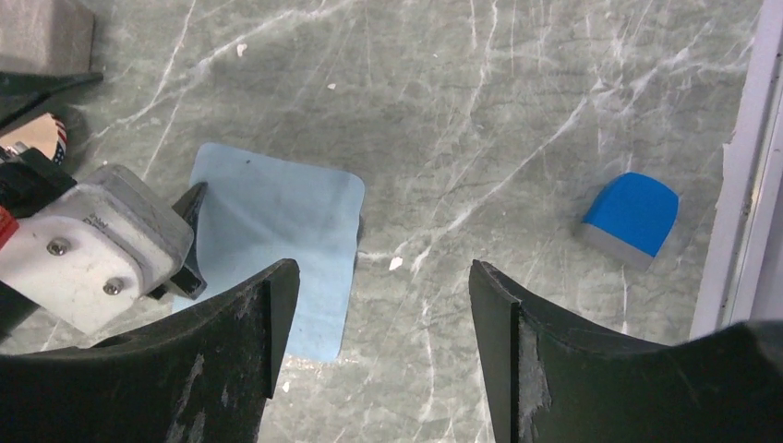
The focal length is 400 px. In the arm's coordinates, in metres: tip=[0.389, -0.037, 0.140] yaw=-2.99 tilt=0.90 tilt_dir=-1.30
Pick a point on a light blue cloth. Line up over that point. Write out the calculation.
Light blue cloth: pixel (281, 208)
Going straight down, the gripper lands at: (420, 251)
Error right in the picture ~ -0.101 m
Error up in the picture ~ 0.030 m
Picture right, in the arm's axes = (cos(yaw), sin(yaw)) = (cos(-2.99), sin(-2.99)) = (-0.989, -0.151)
Picture up, in the arm's axes = (-sin(yaw), cos(yaw)) = (0.151, -0.989)
Move = error right * picture right + error up * picture up = -0.101 * (-0.989, -0.151) + 0.030 * (0.151, -0.989) = (0.104, -0.014) m
Goal = tip + move = (0.389, -0.037) + (0.104, -0.014) = (0.493, -0.051) m
Length of the move = sqrt(0.104**2 + (-0.014)**2) = 0.105 m
Lined up to begin with (within 0.02 m)? 0.105 >= 0.02, so no
